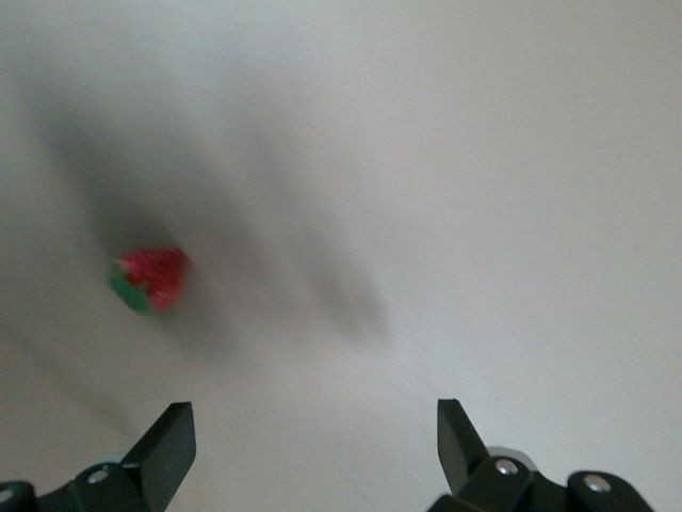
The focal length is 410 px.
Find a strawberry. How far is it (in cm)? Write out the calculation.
Location: (147, 277)
Edges: (110, 280), (183, 280)
Apparent size = 183 - 110 = 73 px
Real size ≈ 3.4 cm
Distance = focal length × real size / apparent size = 410 × 3.4 / 73 = 19.1 cm
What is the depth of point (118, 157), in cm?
21.1
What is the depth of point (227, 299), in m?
0.21
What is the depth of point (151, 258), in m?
0.20
